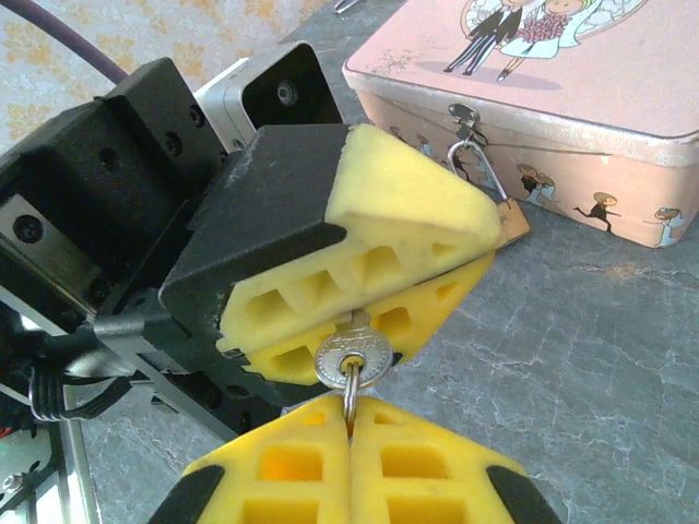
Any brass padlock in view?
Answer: yes
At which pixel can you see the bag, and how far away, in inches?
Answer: can't see any bag
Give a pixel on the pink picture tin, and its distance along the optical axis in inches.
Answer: (568, 98), 9 inches
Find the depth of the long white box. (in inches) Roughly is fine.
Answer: not in view
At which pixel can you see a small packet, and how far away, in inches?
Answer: not in frame
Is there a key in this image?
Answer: yes
